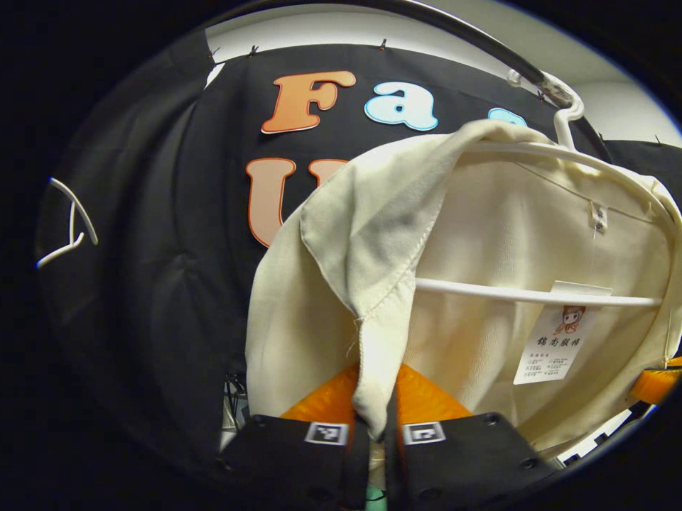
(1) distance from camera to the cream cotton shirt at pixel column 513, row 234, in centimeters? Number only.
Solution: 9.6
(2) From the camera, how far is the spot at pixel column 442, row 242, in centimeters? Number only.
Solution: 11.4
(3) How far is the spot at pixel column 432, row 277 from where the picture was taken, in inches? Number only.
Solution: 4.6
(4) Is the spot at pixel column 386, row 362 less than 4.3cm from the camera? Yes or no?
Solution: no
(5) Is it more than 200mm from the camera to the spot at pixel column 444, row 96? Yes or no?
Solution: yes
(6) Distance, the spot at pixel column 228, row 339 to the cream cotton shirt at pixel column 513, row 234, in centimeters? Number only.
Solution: 90.4
